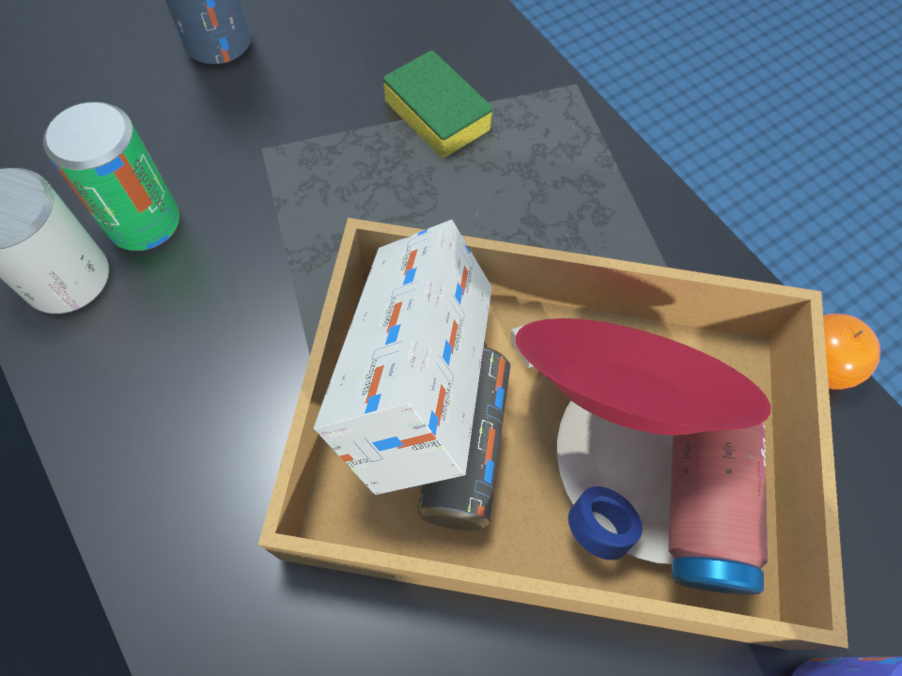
How far away from the viewer does the can @ 46,246 sit? Roughly is fine.
21 in.
Of the sponge @ 437,103 and the jar @ 719,510, which sits deeper in the scene?
The sponge.
Range to the surface at 788,344? Roughly is fine.
22 in.
is the surface at 831,303 closer than 30 in to the camera
Write 1 for yes and 0 for no.
0
i need the depth for the surface at 62,36
Roughly is fine.
29 in.
Is the surface at 727,112 at a shallower depth than the surface at 659,633? Write 1 for yes and 0 for no.
0
How far is it from the can @ 46,246 over to the jar @ 719,510? Roughly is fine.
21 in.
